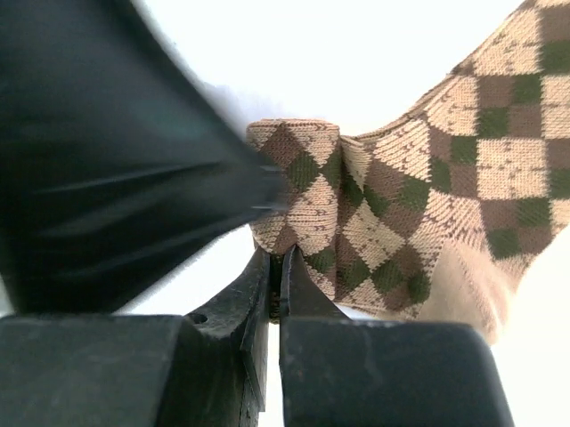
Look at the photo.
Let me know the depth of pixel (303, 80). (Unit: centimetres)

~16.3 centimetres.

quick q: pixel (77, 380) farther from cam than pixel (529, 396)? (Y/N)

N.

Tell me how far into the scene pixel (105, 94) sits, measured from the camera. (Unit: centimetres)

~6.9 centimetres.

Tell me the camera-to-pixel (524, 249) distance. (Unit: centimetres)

~14.3 centimetres.

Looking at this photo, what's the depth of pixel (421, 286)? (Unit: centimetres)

~14.3 centimetres.

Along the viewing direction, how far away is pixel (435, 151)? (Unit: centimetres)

~14.4 centimetres.

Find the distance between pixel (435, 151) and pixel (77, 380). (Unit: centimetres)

~14.4 centimetres.

